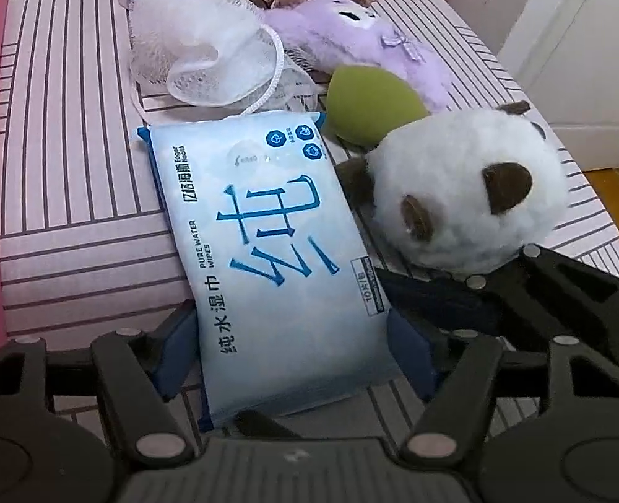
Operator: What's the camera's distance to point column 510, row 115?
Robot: 15.9 cm or so.
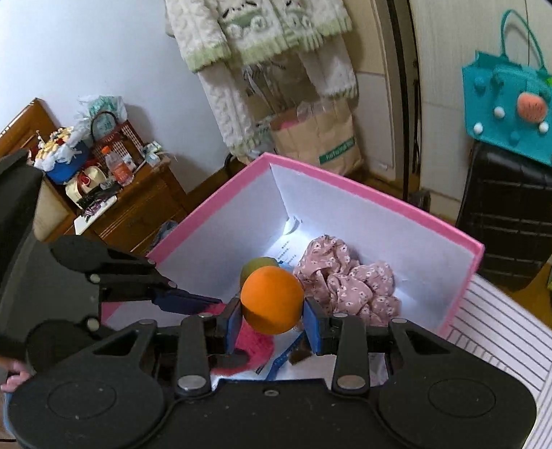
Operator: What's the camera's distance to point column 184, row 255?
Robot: 22.5 cm or so.
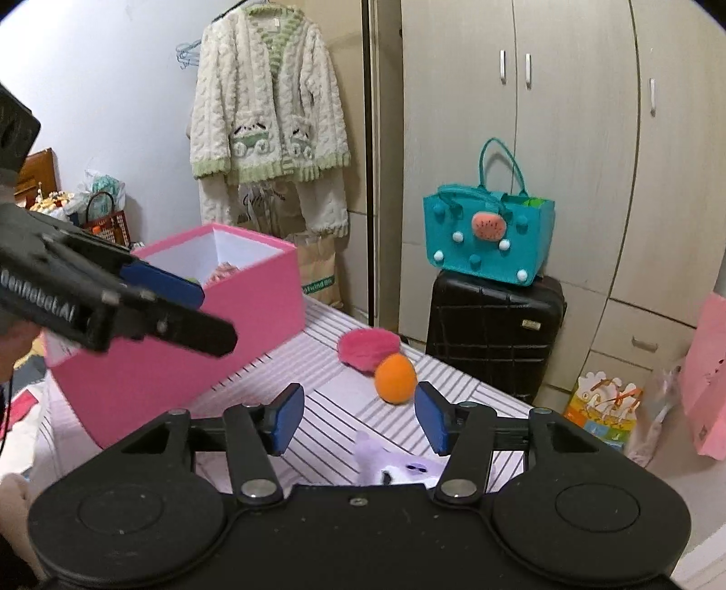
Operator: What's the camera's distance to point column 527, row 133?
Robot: 71.0 cm or so.
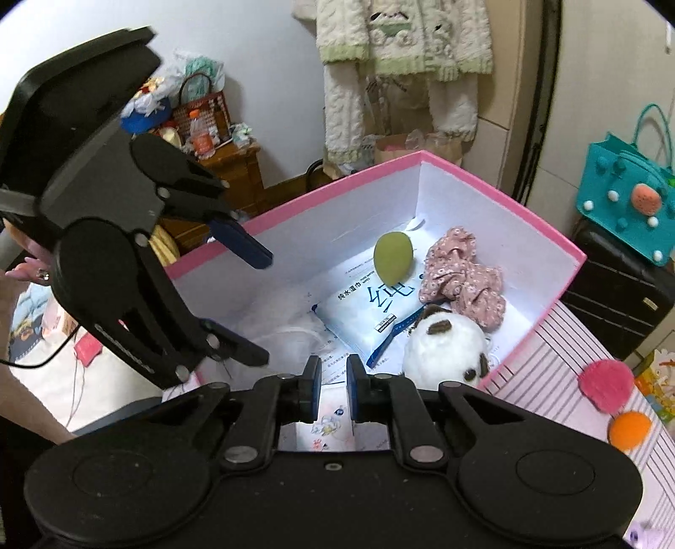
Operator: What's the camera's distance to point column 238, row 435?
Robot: 6.9 cm or so.
